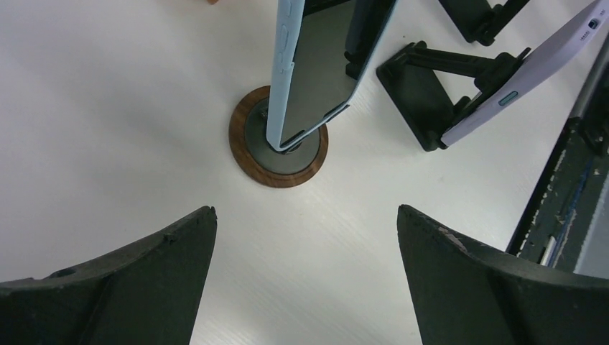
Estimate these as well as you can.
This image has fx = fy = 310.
For the black stand located at (428, 109), what's the left/right correction for the gripper? Use cm. Roughly is fine. Answer in a sentence. I need to move sideways to line up with the black stand located at (428, 109), and the move is 14 centimeters to the right.
How much further along its pointing direction must the tool tip go to reach the level of the phone stand located at (278, 169)? Use cm. Roughly is fine. Answer in a sentence. In the pointing direction, the distance still to close between the jaws and the phone stand located at (278, 169) is 9 centimeters.
Tell me whether the jaws would still fall short of the black stand located at (428, 109) once pushed 10 centimeters along their axis. Yes.
left or right for the phone stand located at (278, 169)
Answer in a sentence. The lateral correction needed for the phone stand located at (278, 169) is to the left.
